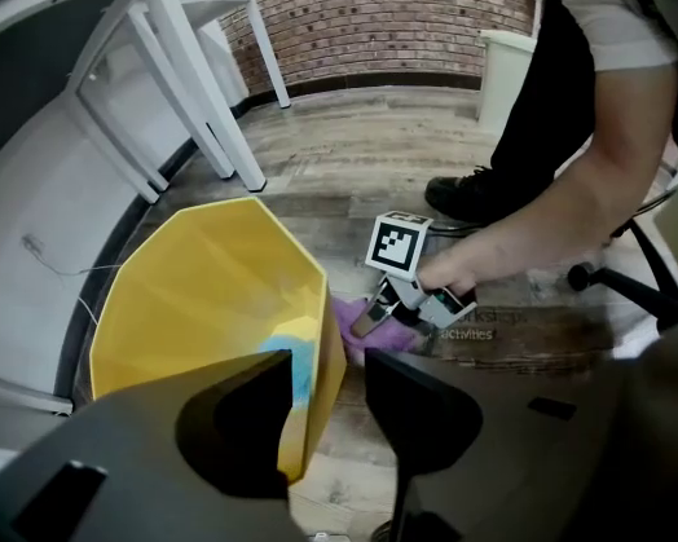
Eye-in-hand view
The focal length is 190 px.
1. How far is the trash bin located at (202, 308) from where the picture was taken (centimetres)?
Looks like 16 centimetres.
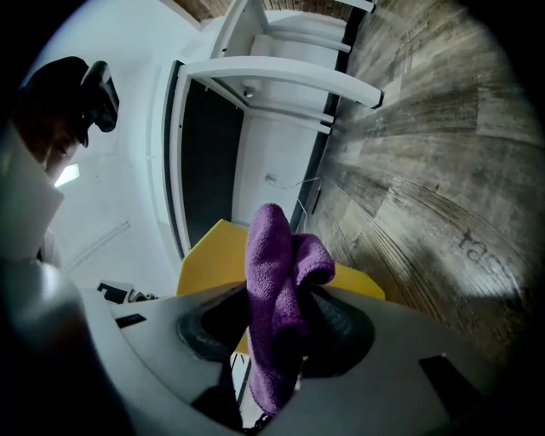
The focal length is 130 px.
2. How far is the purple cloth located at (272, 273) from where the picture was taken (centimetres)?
Looks like 9 centimetres.
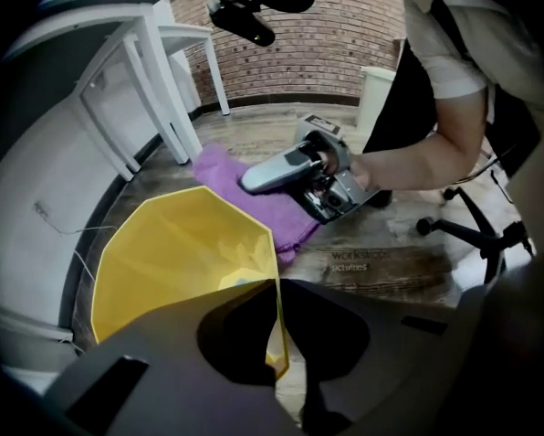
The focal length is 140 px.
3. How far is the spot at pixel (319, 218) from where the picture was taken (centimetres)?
Looks like 19 centimetres.
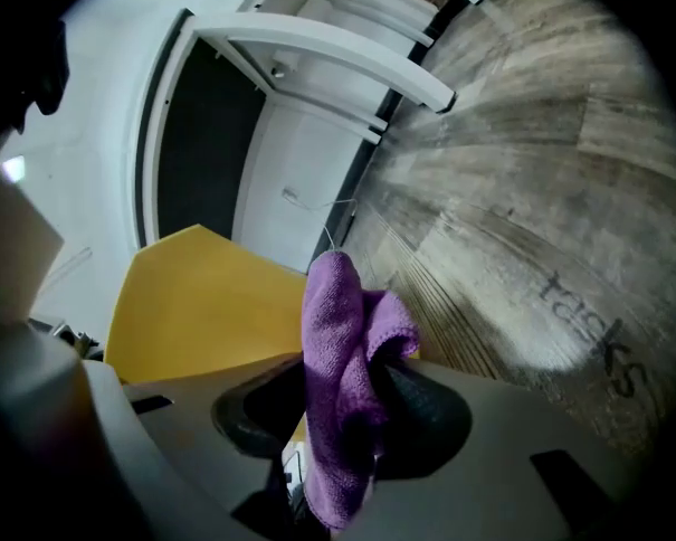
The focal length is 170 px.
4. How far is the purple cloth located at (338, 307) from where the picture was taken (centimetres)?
Looks like 10 centimetres.
